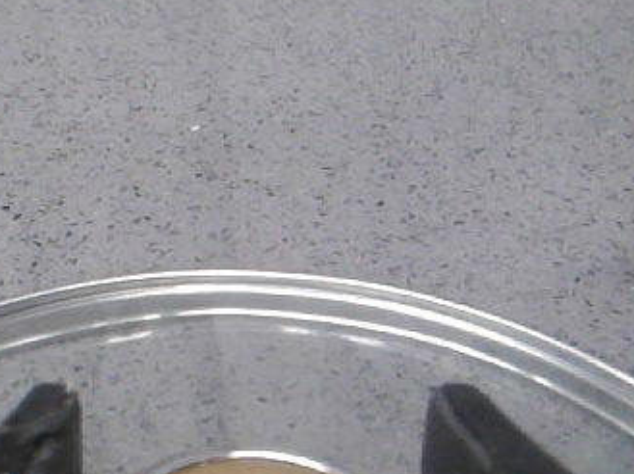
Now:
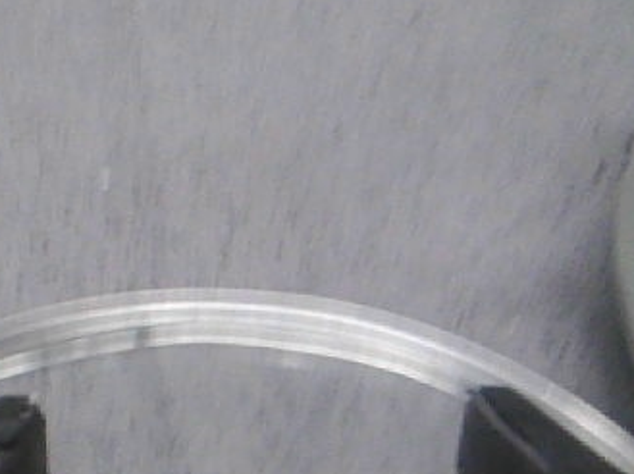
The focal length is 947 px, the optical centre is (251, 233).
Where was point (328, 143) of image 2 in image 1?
[427, 100]
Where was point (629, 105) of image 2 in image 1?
out of view
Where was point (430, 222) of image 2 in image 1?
[540, 182]
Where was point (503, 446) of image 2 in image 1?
on the gripper
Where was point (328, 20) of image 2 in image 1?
out of view
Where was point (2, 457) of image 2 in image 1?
on the gripper
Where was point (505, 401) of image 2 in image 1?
on the gripper
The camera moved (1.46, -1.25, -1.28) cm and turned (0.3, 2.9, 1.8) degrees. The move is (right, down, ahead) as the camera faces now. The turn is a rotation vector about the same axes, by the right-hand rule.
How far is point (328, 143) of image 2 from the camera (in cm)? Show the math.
In image 1: (427, 100)
Lens distortion: small
With the camera's turn undone = (427, 100) rotated by (-0.3, -2.9, -1.8) degrees = (374, 101)
Shift in x = 374 − 328 = 46 px
Pixels from centre = 374 − 251 = 123 px
Depth = (focal length × move right − pixels from centre × move ahead) ÷ shift = (947 × 1.46 − 123 × (-1.28)) ÷ 46 = (1382.62 − (-157.44)) ÷ 46 = 1540.06 ÷ 46 = 33.5 cm
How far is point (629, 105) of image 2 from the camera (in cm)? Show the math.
In image 1: out of view, so can't triangulate
Depth ≈ 36.8 cm
